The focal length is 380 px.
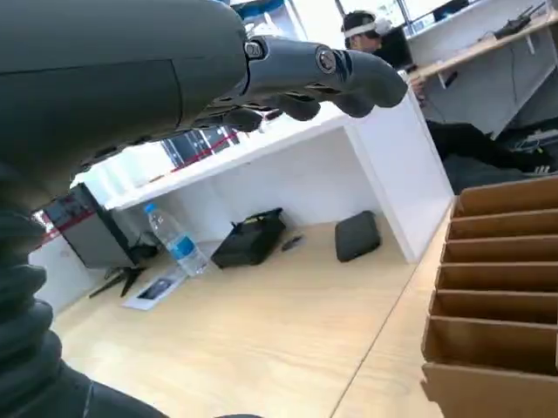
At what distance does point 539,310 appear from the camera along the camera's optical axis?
0.298m

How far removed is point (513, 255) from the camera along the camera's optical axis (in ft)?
1.115

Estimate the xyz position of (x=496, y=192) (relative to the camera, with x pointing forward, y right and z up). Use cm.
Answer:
(37.8, 22.5, 1.8)

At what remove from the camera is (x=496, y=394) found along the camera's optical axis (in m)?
0.261

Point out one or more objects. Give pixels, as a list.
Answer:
- organizer (540, 261)

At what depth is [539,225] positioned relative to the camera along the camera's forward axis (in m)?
0.340

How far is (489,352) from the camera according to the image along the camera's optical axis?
12.00 inches

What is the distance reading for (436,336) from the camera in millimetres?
326

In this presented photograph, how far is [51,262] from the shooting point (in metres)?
1.530

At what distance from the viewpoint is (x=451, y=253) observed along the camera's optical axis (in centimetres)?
37.7

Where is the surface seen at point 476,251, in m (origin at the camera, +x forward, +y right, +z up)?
(0.360, 0.194, -0.042)
